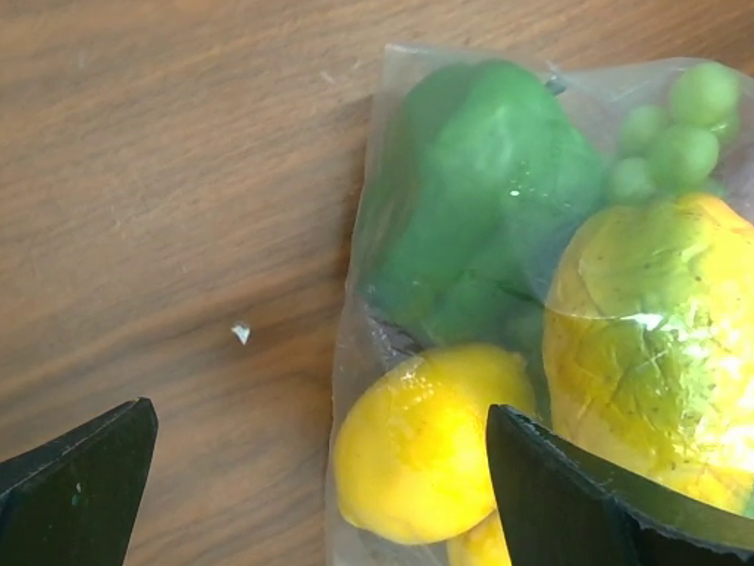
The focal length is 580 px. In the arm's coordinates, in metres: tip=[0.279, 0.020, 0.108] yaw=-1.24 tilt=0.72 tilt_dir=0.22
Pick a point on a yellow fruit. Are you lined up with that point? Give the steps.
Yellow fruit: pixel (410, 459)
Spot straight below the gripper: (305, 349)
Error right in the image ≈ 0.032 m
Error up in the image ≈ -0.024 m
Image right, in the arm's axes = (cos(yaw), sin(yaw)) = (cos(-1.24), sin(-1.24)) = (0.325, -0.946)
Image up, in the arm's axes = (-sin(yaw), cos(yaw)) = (0.946, 0.325)
Move = error right · image right + error up · image up = 0.032 · (0.325, -0.946) + (-0.024) · (0.946, 0.325) = (-0.012, -0.038) m
Goal = tip + move = (0.279, 0.020) + (-0.012, -0.038) = (0.267, -0.018) m
Distance to move = √((-0.012)² + (-0.038)²) = 0.040 m
Lined up (within 0.02 m)? 0.040 ≥ 0.02, so no
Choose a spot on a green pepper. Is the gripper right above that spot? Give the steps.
Green pepper: pixel (485, 183)
Spot straight below the gripper: (305, 349)
Error right in the image ≈ 0.050 m
Error up in the image ≈ 0.063 m
Image right, in the arm's axes = (cos(yaw), sin(yaw)) = (cos(-1.24), sin(-1.24)) = (0.325, -0.946)
Image up, in the arm's axes = (-sin(yaw), cos(yaw)) = (0.946, 0.325)
Move = error right · image right + error up · image up = 0.050 · (0.325, -0.946) + 0.063 · (0.946, 0.325) = (0.076, -0.027) m
Goal = tip + move = (0.279, 0.020) + (0.076, -0.027) = (0.355, -0.007) m
Distance to move = √(0.076² + (-0.027)²) = 0.081 m
Lined up (within 0.02 m)? 0.081 ≥ 0.02, so no
